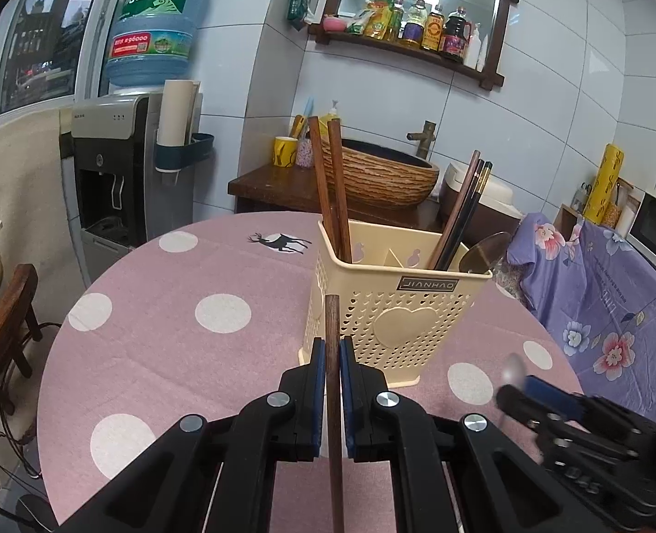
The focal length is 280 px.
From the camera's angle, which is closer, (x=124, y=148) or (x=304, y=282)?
(x=304, y=282)

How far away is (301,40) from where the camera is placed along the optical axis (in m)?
0.826

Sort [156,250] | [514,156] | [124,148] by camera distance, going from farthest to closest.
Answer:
[514,156] → [124,148] → [156,250]

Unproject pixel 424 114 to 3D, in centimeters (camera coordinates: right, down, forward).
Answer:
(37.8, -60.9, 95.8)

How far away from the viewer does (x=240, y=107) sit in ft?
2.304

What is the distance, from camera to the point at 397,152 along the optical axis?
0.975 m

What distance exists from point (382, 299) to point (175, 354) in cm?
22.2

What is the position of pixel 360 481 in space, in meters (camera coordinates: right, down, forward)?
(0.027, 0.183, 0.188)

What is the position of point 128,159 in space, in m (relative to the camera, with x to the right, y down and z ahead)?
(-0.488, -0.265, 0.529)

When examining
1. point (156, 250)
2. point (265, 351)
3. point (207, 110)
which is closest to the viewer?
point (265, 351)

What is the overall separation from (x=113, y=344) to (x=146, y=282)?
11.8cm

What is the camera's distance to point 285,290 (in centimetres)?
39.3

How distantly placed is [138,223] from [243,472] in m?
0.786

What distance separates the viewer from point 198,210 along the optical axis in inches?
35.29

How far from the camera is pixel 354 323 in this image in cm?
21.0

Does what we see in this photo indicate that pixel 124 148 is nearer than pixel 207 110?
Yes

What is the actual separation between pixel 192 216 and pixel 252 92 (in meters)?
0.475

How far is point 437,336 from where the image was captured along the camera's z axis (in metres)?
0.246

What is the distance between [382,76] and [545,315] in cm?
103.1

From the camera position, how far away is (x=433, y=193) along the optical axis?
1032 millimetres

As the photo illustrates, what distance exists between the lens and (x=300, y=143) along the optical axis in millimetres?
974

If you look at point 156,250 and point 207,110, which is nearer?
point 156,250

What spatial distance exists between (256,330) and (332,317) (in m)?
0.212
